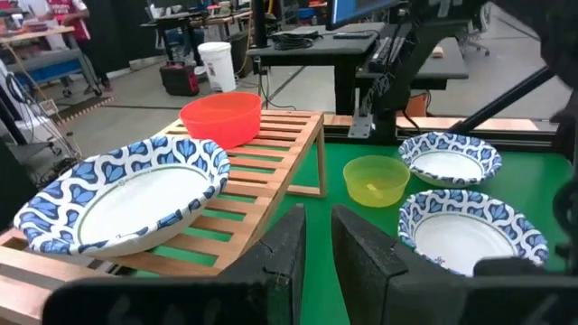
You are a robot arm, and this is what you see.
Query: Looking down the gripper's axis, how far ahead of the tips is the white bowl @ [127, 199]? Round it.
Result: 18 cm
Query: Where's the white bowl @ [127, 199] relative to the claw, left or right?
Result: left
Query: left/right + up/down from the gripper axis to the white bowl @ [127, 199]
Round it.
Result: left by 18 cm, down by 8 cm
